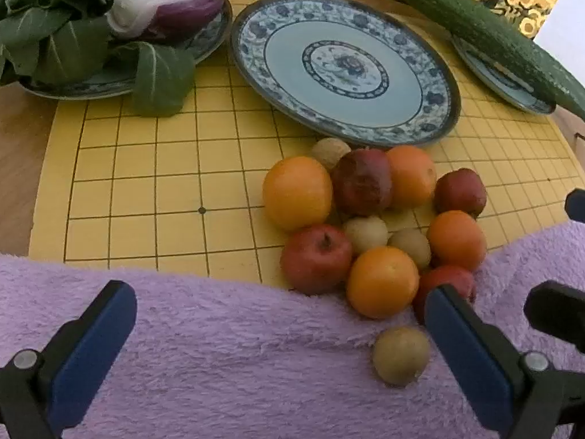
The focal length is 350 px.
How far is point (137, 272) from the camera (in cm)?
14.0
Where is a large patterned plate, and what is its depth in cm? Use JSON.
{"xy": [349, 71], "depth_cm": 24.5}
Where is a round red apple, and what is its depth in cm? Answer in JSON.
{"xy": [361, 177], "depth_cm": 15.3}
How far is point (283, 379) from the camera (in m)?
0.13
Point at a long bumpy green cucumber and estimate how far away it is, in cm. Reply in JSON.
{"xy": [469, 19], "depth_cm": 27.3}
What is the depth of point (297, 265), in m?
0.14
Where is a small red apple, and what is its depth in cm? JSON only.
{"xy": [317, 254], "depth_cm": 13.9}
